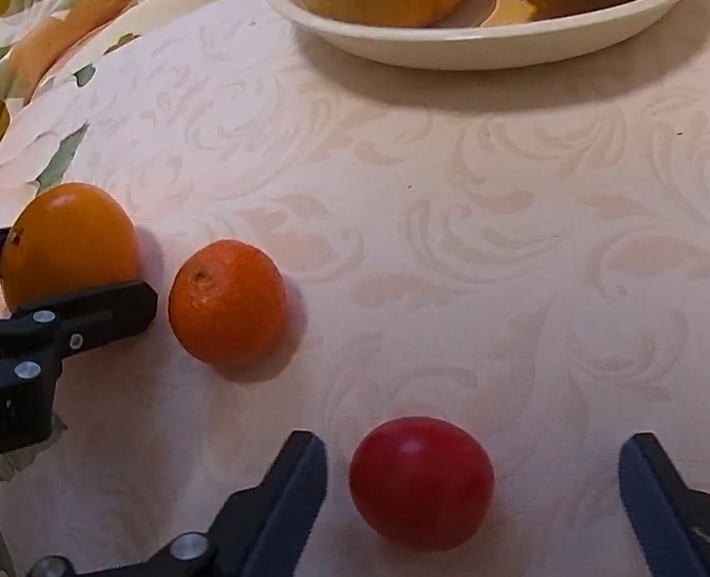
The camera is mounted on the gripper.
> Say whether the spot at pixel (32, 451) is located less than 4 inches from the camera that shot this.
No.
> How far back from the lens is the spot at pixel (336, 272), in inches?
Roughly 6.4 inches.
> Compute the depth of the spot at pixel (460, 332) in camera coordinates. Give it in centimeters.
Roughly 14.1 centimeters.
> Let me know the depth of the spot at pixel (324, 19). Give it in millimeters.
Roughly 168 millimeters.
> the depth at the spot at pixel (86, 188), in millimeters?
Roughly 170 millimeters.
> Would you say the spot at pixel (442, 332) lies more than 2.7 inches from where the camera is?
Yes.
